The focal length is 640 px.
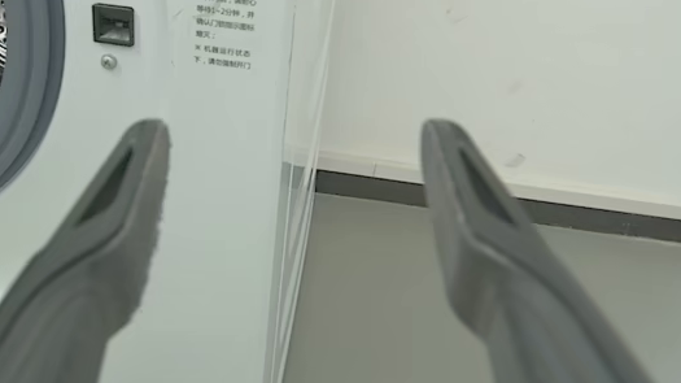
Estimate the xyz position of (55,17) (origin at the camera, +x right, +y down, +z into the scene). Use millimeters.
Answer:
(-156, -94, 327)

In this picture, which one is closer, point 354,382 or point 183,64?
point 183,64

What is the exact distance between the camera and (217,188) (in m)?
0.354

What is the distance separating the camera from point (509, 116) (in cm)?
96.5

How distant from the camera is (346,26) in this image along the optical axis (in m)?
0.895

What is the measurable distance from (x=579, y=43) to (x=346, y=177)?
40.3cm

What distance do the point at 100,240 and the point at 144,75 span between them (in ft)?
0.902

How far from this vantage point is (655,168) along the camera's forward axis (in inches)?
38.69

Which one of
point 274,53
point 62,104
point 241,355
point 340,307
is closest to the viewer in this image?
point 274,53

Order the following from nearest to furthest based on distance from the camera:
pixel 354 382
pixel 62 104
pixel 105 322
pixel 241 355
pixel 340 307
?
pixel 105 322 → pixel 62 104 → pixel 241 355 → pixel 354 382 → pixel 340 307

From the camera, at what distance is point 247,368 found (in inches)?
17.06

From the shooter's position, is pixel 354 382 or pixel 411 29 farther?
pixel 411 29

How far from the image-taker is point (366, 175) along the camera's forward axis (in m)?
1.044

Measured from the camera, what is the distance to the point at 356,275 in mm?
920

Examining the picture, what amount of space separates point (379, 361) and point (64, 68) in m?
0.564

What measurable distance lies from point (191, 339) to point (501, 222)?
36.4cm

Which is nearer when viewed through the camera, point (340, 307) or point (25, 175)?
point (25, 175)

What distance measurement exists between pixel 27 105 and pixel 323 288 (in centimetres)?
58.7

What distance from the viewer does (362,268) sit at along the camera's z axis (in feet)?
3.051

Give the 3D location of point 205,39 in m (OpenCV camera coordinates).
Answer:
(-0.067, -0.075, 0.305)

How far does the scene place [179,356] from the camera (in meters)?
0.431

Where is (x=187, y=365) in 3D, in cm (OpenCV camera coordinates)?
(-10.3, 11.5, 43.6)
